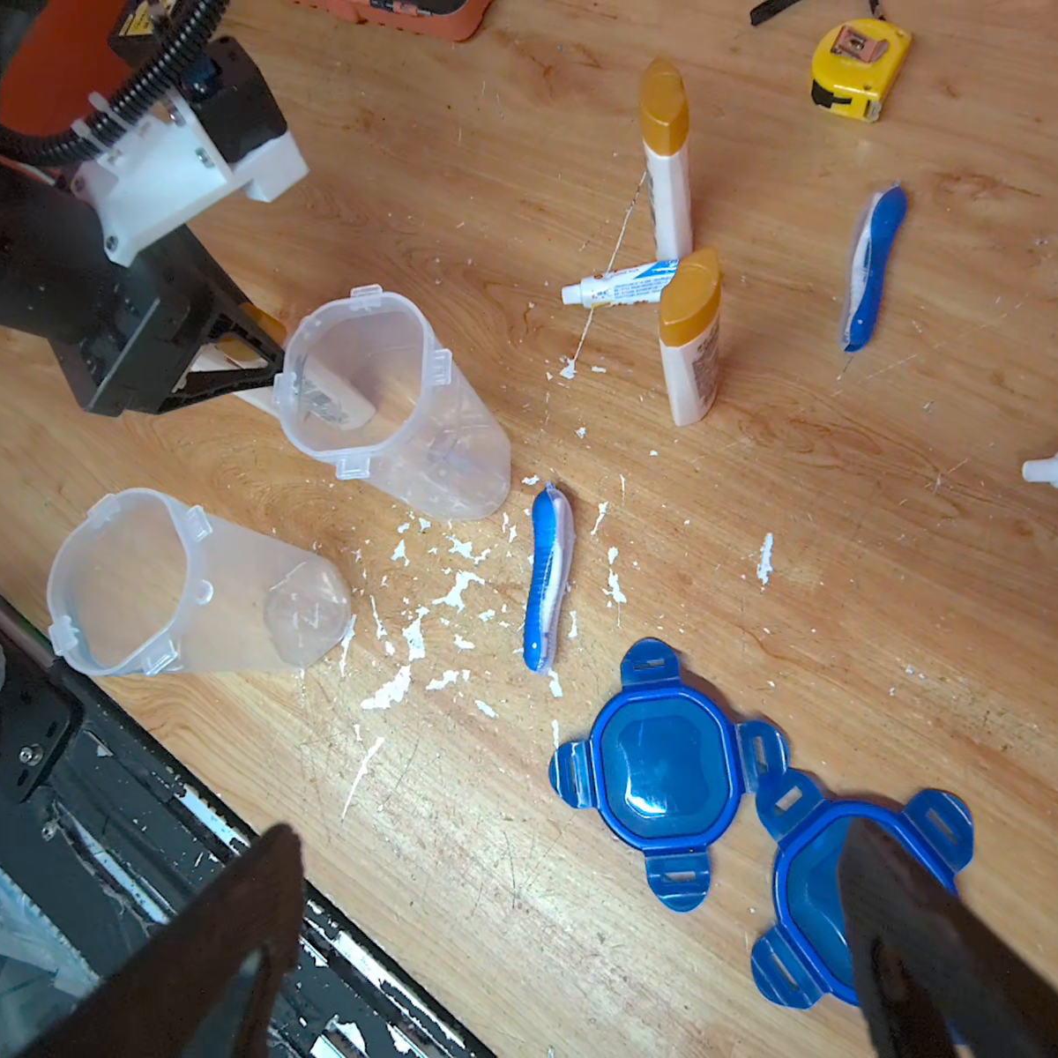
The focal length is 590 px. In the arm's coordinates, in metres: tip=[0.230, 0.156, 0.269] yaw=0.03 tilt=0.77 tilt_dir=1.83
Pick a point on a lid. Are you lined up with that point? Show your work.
Lid: pixel (664, 765)
Spot straight below the gripper: (671, 748)
Gap right in the image ≈ -0.004 m
Gap up in the image ≈ -0.009 m
Image right, in the arm's axes = (cos(yaw), sin(yaw)) = (cos(0.03), sin(0.03)) = (1.000, 0.030)
Image up, in the arm's axes = (-sin(yaw), cos(yaw)) = (-0.030, 1.000)
Move = gap right × image right + gap up × image up = -0.004 × (1.000, 0.030) + (-0.009) × (-0.030, 1.000) = (-0.004, -0.009) m
Goal = tip + move = (0.230, 0.156) + (-0.004, -0.009) = (0.226, 0.147) m
Length of the move = √((-0.004)² + (-0.009)²) = 0.010 m
Lined up (within 0.02 m)? 0.010 < 0.02, so yes
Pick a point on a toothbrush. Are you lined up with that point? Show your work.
Toothbrush: pixel (552, 516)
Spot straight below the gripper: (671, 748)
Gap right in the image ≈ -0.067 m
Gap up in the image ≈ 0.125 m
Image right, in the arm's axes = (cos(yaw), sin(yaw)) = (cos(0.03), sin(0.03)) = (1.000, 0.030)
Image up, in the arm's axes = (-sin(yaw), cos(yaw)) = (-0.030, 1.000)
Move = gap right × image right + gap up × image up = -0.067 × (1.000, 0.030) + 0.125 × (-0.030, 1.000) = (-0.071, 0.123) m
Goal = tip + move = (0.230, 0.156) + (-0.071, 0.123) = (0.159, 0.279) m
Length of the move = √((-0.071)² + 0.123²) = 0.142 m
Lined up (within 0.02 m)? 0.142 ≥ 0.02, so no
